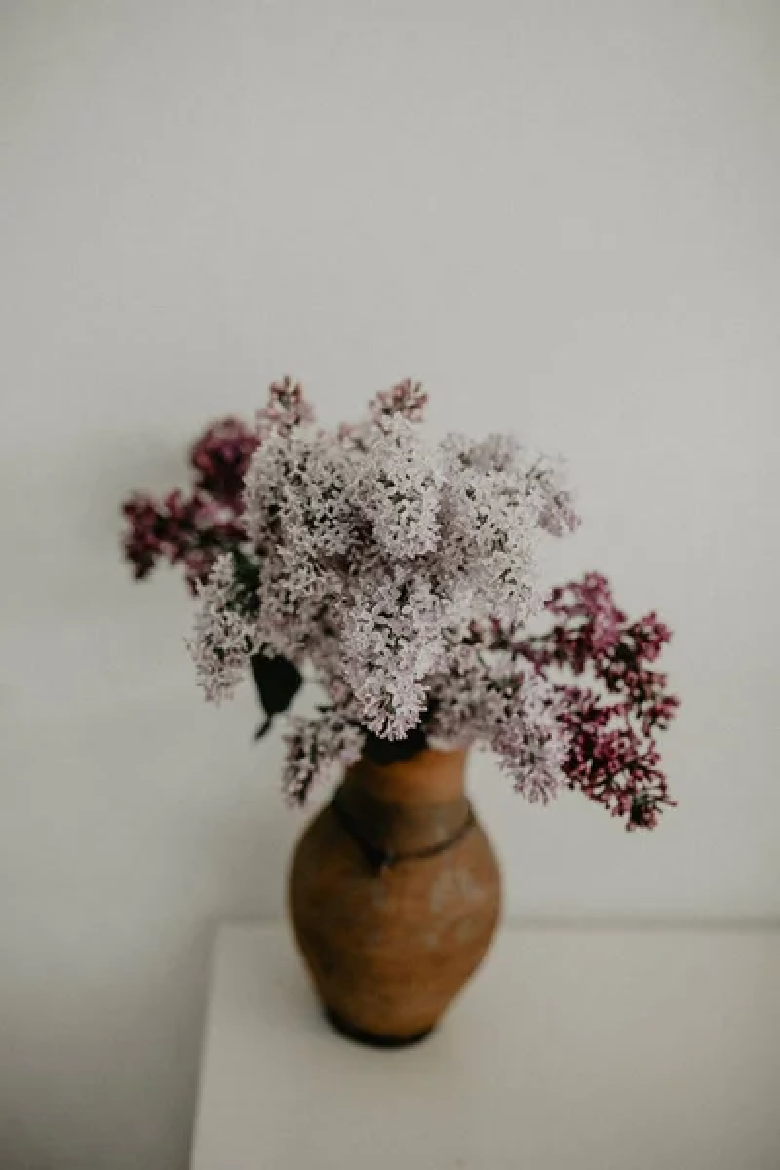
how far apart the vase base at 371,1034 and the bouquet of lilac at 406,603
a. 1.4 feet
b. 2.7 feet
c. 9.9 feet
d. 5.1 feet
a.
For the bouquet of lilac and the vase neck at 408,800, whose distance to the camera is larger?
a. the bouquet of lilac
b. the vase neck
b.
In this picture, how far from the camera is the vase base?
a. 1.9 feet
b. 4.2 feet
b.
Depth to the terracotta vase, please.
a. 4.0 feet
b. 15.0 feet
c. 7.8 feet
a.
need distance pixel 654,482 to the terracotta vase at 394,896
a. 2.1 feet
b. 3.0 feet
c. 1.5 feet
c.
